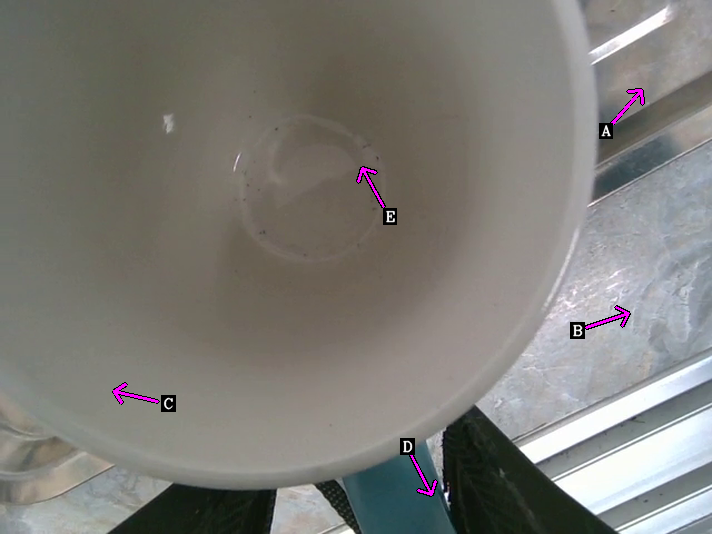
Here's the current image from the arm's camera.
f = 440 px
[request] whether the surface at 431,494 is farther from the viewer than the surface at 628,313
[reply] No
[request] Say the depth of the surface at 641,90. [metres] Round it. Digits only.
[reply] 0.15
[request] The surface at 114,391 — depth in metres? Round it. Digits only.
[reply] 0.06
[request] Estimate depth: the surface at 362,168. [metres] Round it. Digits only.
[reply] 0.14
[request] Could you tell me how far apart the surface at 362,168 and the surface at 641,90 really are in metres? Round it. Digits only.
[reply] 0.10
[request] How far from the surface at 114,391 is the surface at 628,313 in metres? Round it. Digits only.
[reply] 0.16
